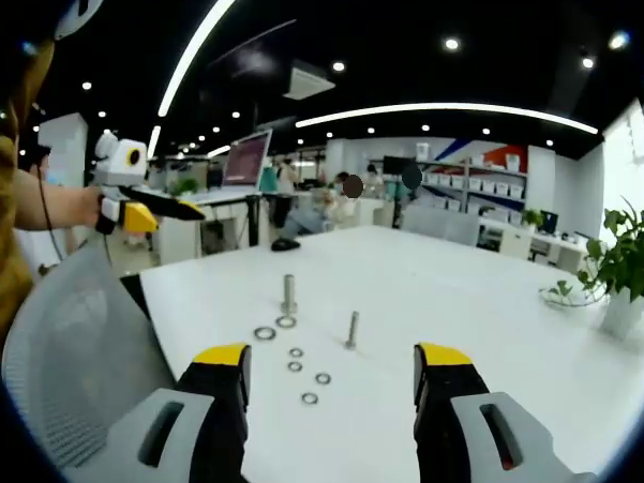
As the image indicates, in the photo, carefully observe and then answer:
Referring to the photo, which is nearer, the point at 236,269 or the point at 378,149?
the point at 236,269

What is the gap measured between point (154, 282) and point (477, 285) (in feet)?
2.829

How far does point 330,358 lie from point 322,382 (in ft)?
0.155

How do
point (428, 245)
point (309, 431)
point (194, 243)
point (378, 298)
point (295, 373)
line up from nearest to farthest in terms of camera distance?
1. point (309, 431)
2. point (295, 373)
3. point (378, 298)
4. point (428, 245)
5. point (194, 243)

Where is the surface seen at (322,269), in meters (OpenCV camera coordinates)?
(0.000, 0.074, 0.598)

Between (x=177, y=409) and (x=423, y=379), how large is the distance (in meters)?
0.125

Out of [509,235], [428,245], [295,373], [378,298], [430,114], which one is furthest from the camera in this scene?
[430,114]

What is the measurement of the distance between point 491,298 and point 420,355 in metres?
0.546

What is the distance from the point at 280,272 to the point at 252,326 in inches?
8.95

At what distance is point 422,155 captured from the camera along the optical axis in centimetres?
363.2

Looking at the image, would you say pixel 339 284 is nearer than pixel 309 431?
No

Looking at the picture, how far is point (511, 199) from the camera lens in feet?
9.402

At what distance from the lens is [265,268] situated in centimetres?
56.0

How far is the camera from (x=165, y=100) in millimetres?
2518

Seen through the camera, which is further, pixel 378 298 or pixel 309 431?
pixel 378 298

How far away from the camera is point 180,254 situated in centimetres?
204.8

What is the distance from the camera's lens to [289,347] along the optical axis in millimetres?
290

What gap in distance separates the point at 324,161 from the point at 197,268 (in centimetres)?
458.9

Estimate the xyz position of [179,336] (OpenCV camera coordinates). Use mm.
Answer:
(-209, 138, 264)

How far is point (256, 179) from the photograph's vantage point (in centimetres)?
79.7

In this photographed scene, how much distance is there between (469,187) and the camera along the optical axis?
328.0cm

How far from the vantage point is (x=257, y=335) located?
306 millimetres

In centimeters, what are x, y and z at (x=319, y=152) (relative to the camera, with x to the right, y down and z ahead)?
(-4.8, -193.9, 469.0)
